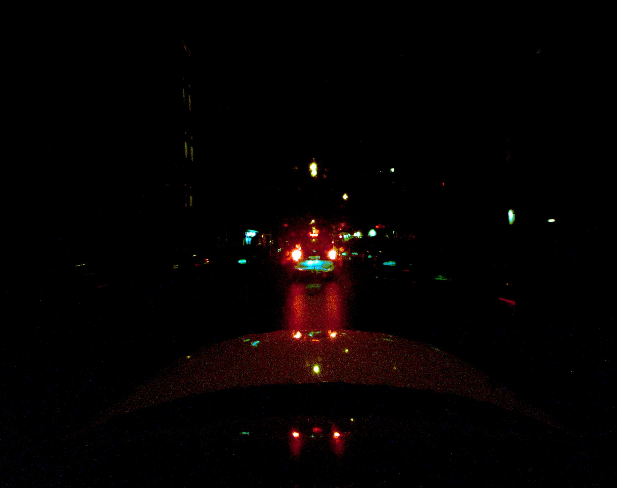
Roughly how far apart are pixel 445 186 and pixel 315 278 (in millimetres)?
17104

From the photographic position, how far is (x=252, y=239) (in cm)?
3005

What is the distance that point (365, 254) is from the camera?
436 inches

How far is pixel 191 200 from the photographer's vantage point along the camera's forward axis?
1627 cm

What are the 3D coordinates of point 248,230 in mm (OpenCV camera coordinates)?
(-6944, -1308, 24866)

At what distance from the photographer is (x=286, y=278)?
391 inches

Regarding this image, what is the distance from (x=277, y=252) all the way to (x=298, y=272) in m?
19.6

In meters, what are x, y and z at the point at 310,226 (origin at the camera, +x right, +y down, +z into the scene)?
(-0.11, -0.68, 10.05)

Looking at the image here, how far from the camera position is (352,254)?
13936 millimetres

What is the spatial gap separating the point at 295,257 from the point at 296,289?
8.67 ft

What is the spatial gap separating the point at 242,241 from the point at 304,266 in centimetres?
1705

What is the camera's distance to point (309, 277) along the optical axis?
9891 millimetres

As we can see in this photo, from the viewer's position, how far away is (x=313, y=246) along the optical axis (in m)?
9.98

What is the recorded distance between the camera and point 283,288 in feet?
25.8

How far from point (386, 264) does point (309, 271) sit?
11.1 ft

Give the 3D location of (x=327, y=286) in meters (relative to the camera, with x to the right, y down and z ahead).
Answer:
(0.52, 1.50, 8.09)

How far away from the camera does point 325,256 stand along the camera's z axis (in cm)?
997
